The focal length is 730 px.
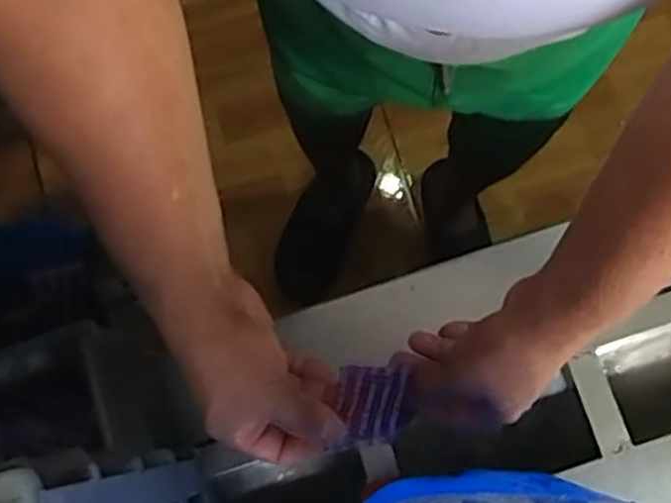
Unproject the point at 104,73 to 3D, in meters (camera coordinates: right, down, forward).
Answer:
(-0.100, -0.077, 0.323)

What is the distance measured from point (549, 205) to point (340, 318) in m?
0.69

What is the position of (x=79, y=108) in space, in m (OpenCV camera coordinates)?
(-0.111, -0.062, 0.323)

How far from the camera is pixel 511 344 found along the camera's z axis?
405 millimetres

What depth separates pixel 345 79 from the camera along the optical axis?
663 mm

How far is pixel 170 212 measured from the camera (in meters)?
0.37

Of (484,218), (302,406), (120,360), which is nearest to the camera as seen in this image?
(302,406)

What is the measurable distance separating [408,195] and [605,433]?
0.68 meters

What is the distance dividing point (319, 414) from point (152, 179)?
16.5cm

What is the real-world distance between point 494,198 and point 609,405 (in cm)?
65.1

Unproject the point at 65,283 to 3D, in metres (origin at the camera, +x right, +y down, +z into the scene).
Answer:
(-0.194, 0.023, 0.536)

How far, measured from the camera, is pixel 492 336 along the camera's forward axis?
417 millimetres

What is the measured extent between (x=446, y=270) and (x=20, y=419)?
1.098 ft

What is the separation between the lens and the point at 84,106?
32.4 cm

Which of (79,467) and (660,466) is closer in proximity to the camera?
(79,467)

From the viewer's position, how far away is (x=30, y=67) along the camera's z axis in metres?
0.31

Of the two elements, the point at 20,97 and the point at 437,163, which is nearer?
the point at 20,97

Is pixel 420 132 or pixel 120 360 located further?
pixel 420 132

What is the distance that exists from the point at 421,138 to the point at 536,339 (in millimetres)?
803

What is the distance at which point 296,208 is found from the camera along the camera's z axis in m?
1.14

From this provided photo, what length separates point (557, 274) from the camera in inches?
15.39

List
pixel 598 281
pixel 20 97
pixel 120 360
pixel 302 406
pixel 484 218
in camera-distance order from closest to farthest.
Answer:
pixel 20 97
pixel 598 281
pixel 302 406
pixel 120 360
pixel 484 218

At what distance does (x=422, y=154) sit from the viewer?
3.810 ft
